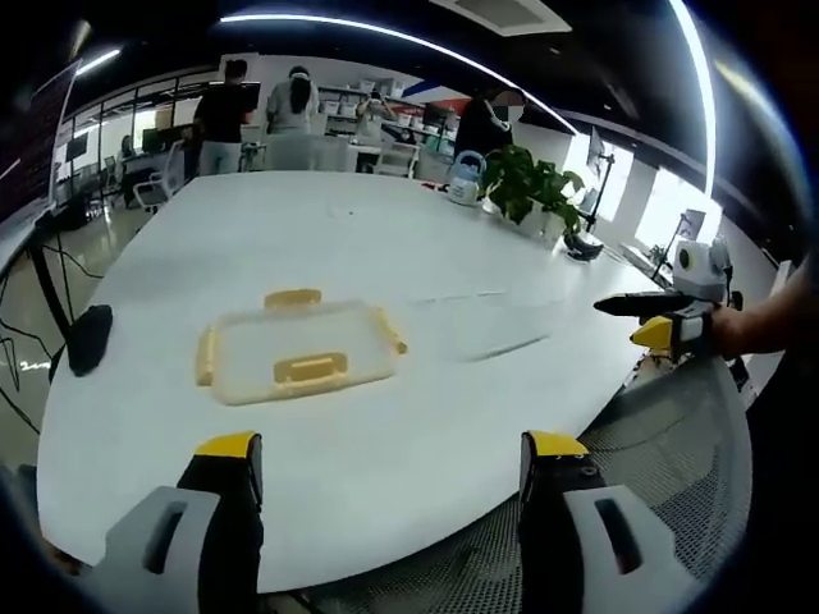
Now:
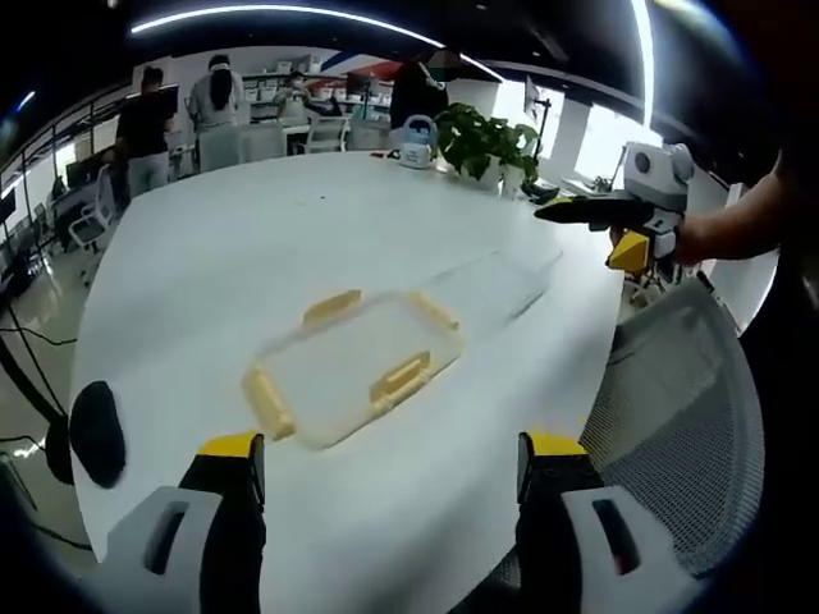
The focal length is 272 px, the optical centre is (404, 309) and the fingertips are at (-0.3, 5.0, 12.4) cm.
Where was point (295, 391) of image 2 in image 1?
[230, 356]
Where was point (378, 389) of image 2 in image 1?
[282, 371]
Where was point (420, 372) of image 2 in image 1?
[334, 373]
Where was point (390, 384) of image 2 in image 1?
[294, 370]
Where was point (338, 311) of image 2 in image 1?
[301, 306]
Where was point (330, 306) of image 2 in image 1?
[289, 299]
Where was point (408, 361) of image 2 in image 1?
[319, 356]
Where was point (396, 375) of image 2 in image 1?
[301, 364]
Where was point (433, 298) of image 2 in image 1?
[391, 317]
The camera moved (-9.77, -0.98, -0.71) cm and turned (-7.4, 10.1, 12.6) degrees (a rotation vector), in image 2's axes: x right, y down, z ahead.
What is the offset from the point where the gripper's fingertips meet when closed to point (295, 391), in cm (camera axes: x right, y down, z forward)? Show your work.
Same point in image 1: (230, 356)
Lens distortion: too large to triangulate
Depth ≈ 19.9 cm
Right of the camera ≈ -8.8 cm
Down from the camera ≈ 6.6 cm
From the fingertips = (right, down, depth) - fingertips = (-8.8, 6.6, 19.9) - (-0.3, 5.0, 12.4) = (-8.5, 1.6, 7.5) cm
Is that point where the fingertips would close? no
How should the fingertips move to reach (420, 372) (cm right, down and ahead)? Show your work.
Same point in image 1: (334, 373)
Lens distortion: small
Without the rotation = (334, 373) rotated by (7.4, -10.1, -12.6) degrees = (296, 359)
Disparity in x = 296 - 420 = -124 px
Pixels from centre = 296 - 404 = -108 px
Depth = (focal length × move right - pixels from centre × move ahead) / disparity = (272 × (-9.77) - (-108) × (-0.71)) / (-124) = (-2657.44 - 76.68) / (-124) = -2734.12 / (-124) = 22.0 cm
Right of the camera = (x - centre x) × depth / focal length = (420 - 404) × 22.0 / 272 = 1.3 cm
Down from the camera = (y - centre y) × depth / focal length = (372 - 309) × 22.0 / 272 = 5.1 cm
From the fingertips = (right, down, depth) - fingertips = (1.3, 5.1, 22.0) - (-0.3, 5.0, 12.4) = (1.6, 0.1, 9.6) cm
Is that point where the fingertips would close? no
